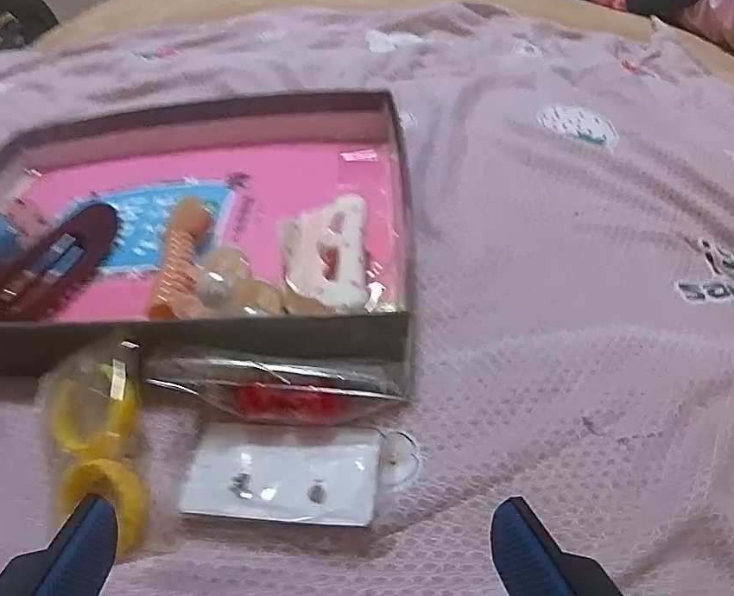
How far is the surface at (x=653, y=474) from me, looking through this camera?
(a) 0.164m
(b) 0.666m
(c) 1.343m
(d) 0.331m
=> (a) 0.164m
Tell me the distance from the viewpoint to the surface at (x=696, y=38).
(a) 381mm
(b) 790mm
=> (b) 790mm
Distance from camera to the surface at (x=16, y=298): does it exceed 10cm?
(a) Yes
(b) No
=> (a) Yes
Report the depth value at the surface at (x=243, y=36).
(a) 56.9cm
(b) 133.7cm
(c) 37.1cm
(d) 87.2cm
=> (a) 56.9cm
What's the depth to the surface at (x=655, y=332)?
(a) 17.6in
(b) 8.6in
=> (b) 8.6in
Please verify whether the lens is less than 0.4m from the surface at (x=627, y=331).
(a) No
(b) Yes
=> (b) Yes
